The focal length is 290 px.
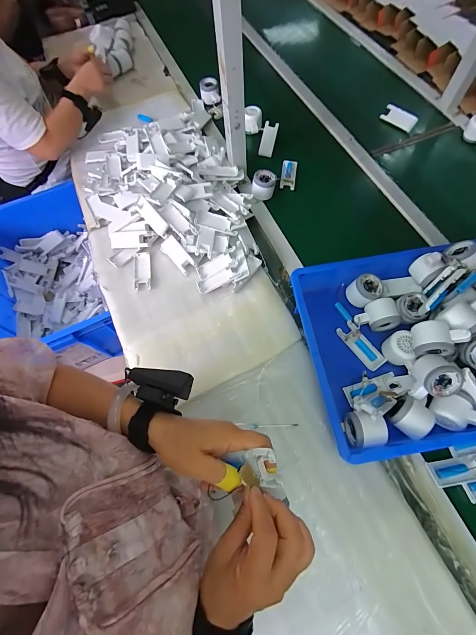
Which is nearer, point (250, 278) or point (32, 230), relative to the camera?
point (250, 278)

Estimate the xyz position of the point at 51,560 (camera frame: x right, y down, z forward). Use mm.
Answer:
(-123, 160, 193)

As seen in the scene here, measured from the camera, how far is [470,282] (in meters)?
0.537

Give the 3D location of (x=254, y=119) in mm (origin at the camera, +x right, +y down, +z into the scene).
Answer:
(47, -573, 848)

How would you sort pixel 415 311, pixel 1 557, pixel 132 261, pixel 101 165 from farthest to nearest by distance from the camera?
pixel 101 165
pixel 132 261
pixel 415 311
pixel 1 557

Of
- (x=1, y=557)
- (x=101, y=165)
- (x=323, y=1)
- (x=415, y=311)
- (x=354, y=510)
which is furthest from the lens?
(x=323, y=1)

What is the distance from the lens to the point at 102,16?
1.169 meters

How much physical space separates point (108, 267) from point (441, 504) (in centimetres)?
80.1

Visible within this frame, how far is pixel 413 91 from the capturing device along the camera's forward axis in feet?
3.133

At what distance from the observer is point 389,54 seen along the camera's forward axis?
1.046 meters

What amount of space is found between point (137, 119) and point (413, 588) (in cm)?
126.4

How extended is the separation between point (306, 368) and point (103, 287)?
0.490 meters

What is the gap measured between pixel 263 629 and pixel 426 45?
1596 millimetres

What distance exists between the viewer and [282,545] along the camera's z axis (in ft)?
0.846

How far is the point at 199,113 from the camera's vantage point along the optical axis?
89.2 centimetres

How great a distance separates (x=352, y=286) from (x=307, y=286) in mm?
93

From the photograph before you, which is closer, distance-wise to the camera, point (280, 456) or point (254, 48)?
point (280, 456)

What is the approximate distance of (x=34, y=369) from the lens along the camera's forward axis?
0.333 meters

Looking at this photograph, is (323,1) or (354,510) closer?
(354,510)

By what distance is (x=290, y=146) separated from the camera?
86.3cm

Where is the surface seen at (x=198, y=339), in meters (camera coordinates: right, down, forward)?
(-0.083, 0.047, 0.619)

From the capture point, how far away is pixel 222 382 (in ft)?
1.915

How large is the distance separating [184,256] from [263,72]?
2.268 feet
